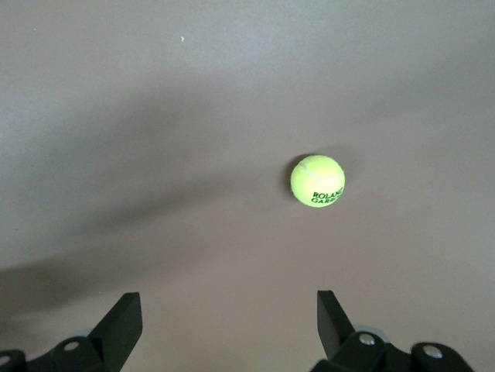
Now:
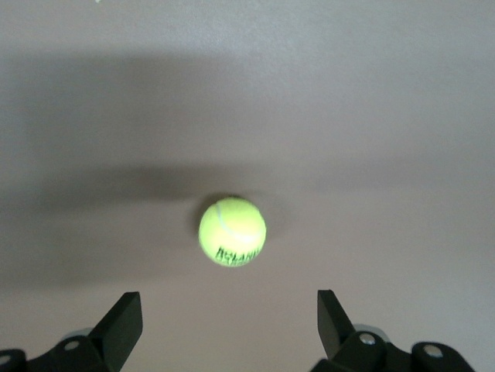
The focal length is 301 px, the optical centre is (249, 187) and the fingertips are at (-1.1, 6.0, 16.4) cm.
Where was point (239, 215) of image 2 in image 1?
[321, 164]
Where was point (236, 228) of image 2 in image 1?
[322, 173]
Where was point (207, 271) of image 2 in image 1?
[303, 222]
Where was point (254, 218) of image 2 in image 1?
[332, 164]
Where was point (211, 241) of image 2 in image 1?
[305, 189]
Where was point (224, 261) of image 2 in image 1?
[320, 201]
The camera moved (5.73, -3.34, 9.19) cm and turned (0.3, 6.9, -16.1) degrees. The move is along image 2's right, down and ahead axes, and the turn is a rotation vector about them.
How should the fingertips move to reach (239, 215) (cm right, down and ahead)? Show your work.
Match in image 1: (321, 164)
Lens distortion: small
Without the rotation = (321, 164) rotated by (-0.3, -6.9, 16.1) degrees = (287, 181)
Disparity in x = 287 − 239 = 48 px
Pixels from centre = 287 − 249 = 38 px
Depth = (focal length × move right − pixels from centre × move ahead) ÷ disparity = (301 × 5.73 − 38 × 9.19) ÷ 48 = (1724.73 − 349.22) ÷ 48 = 1375.51 ÷ 48 = 28.7 cm
Right of the camera = (x − centre x) × depth ÷ focal length = (239 − 249) × 28.7 ÷ 301 = -1.0 cm
Down from the camera = (y − centre y) × depth ÷ focal length = (215 − 187) × 28.7 ÷ 301 = 2.7 cm
From the fingertips = (right, down, depth) − fingertips = (-1.0, 2.7, 28.7) − (-1.1, 6.0, 16.4) = (0.1, -3.3, 12.3) cm
Is that point where the fingertips would close? no
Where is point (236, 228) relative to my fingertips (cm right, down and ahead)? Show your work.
Match in image 1: (322, 173)
Lens distortion: small
Without the rotation = (322, 173) rotated by (-0.3, -6.9, 16.1) degrees = (286, 190)
Disparity in x = 286 − 236 = 50 px
Pixels from centre = 286 − 249 = 37 px
Depth = (focal length × move right − pixels from centre × move ahead) ÷ disparity = (301 × 5.73 − 37 × 9.19) ÷ 50 = (1724.73 − 340.03) ÷ 50 = 1384.7 ÷ 50 = 27.7 cm
Right of the camera = (x − centre x) × depth ÷ focal length = (236 − 249) × 27.7 ÷ 301 = -1.2 cm
Down from the camera = (y − centre y) × depth ÷ focal length = (228 − 187) × 27.7 ÷ 301 = 3.8 cm
From the fingertips = (right, down, depth) − fingertips = (-1.2, 3.8, 27.7) − (-1.1, 6.0, 16.4) = (-0.1, -2.2, 11.3) cm
Is that point where the fingertips would close? no
